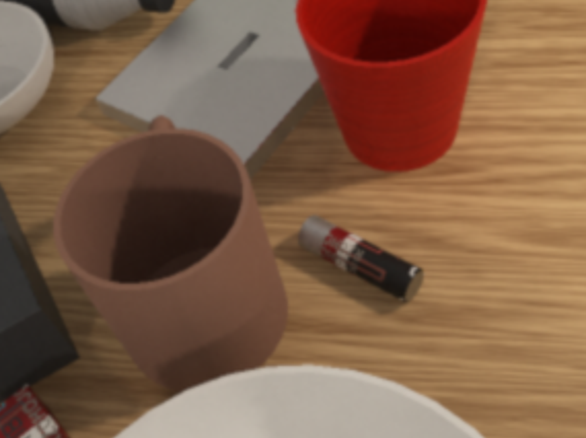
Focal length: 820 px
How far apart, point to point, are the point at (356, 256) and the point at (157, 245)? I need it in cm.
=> 10.3 cm.
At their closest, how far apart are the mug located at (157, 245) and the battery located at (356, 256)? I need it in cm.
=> 1.7 cm.
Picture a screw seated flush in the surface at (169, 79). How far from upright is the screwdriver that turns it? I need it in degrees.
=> 0°.
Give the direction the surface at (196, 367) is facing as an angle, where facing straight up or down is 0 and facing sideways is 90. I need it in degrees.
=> 90°.
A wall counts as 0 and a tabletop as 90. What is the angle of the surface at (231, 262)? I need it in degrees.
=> 0°.
